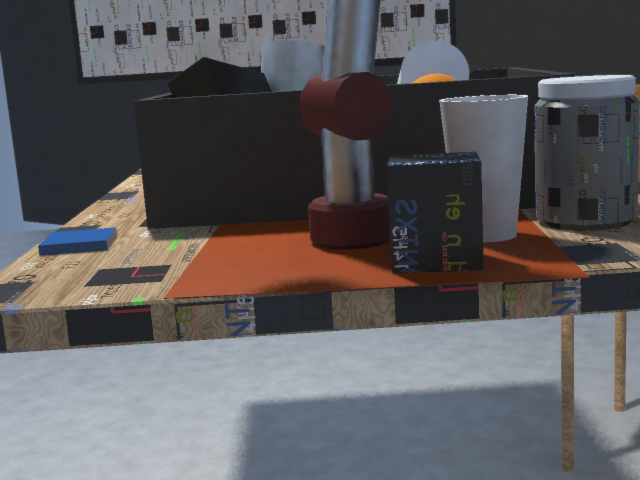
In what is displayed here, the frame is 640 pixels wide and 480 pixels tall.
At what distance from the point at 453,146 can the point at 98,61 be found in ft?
2.74

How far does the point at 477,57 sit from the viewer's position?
3618mm

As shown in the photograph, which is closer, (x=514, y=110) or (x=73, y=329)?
(x=73, y=329)

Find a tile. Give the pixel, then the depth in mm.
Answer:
(78, 241), 734 mm

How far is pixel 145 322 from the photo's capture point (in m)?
0.57

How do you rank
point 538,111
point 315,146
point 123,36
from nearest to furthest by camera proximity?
1. point 538,111
2. point 315,146
3. point 123,36

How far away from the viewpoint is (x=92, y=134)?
516.5 cm

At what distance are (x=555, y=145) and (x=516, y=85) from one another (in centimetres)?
10.9

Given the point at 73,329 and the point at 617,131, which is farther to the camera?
the point at 617,131

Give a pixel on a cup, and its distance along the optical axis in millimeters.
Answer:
(495, 151), 651 millimeters

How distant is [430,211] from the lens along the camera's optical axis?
0.58m

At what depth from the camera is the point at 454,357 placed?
275.1 centimetres

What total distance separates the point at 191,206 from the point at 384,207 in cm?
21.6

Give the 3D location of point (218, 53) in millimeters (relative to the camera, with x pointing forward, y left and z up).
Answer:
(1329, 156, 287)

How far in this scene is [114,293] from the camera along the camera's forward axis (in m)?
0.59

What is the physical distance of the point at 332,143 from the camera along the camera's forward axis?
0.67 m

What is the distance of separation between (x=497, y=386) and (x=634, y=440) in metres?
0.47

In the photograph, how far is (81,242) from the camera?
2.397 ft

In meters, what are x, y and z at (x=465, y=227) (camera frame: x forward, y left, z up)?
(0.585, -0.098, 0.008)
